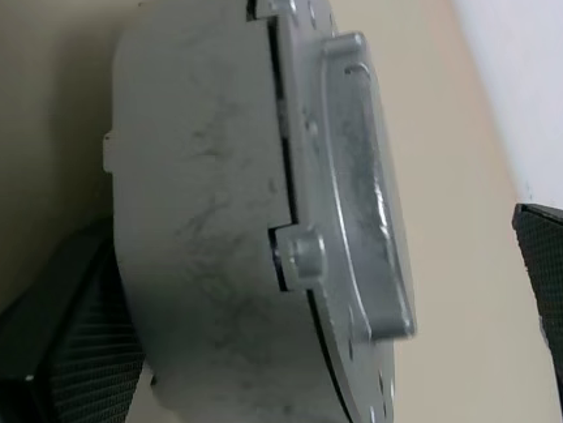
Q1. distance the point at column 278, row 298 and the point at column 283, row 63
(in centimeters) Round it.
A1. 3 cm.

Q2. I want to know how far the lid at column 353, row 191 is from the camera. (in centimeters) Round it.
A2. 9 cm.

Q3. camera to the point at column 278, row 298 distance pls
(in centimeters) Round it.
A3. 7 cm.

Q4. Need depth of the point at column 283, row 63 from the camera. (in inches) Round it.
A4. 3 in.

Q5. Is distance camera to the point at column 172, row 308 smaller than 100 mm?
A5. Yep.

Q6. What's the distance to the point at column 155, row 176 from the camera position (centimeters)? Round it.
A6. 7 cm.

